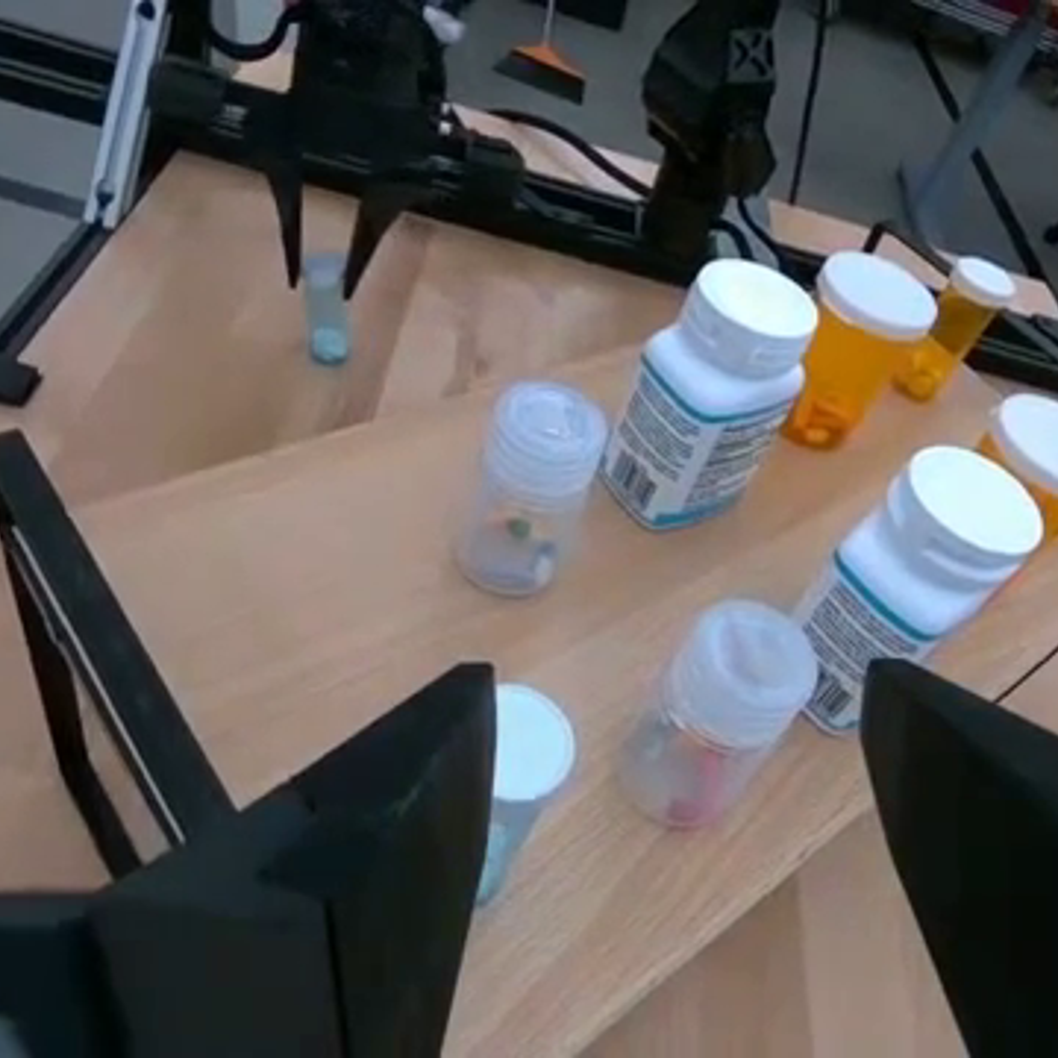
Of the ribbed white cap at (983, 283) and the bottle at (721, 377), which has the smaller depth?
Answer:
bottle
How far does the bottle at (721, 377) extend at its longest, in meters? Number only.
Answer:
0.089
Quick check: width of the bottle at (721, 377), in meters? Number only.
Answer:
0.048
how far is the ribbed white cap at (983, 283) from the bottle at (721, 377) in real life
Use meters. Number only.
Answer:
0.171
